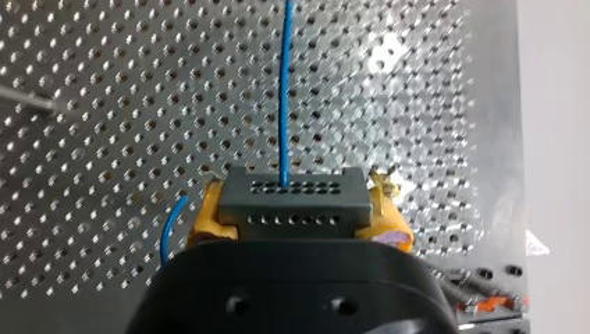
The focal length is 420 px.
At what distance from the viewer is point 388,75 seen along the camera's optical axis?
0.383 meters

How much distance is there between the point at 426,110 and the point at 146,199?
267 millimetres

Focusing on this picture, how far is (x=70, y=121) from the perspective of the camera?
36.1 centimetres

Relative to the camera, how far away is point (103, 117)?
363 millimetres

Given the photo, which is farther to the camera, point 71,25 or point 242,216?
point 71,25

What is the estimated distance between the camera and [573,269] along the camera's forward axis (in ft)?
1.433

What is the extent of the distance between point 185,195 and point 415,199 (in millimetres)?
212

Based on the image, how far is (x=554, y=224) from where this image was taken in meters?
0.429

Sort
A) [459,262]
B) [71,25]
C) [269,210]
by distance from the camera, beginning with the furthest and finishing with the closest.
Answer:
[459,262], [71,25], [269,210]

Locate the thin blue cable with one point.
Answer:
(284,84)

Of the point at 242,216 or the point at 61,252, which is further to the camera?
the point at 61,252

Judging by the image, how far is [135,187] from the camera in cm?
36.9

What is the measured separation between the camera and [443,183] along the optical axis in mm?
399

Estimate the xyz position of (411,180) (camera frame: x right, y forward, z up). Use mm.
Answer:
(108, 395, -1)

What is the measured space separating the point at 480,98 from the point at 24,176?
0.414 meters

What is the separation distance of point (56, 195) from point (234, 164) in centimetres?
15.4

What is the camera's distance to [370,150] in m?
0.389

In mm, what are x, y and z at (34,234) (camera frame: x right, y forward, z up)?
(-229, 366, -49)
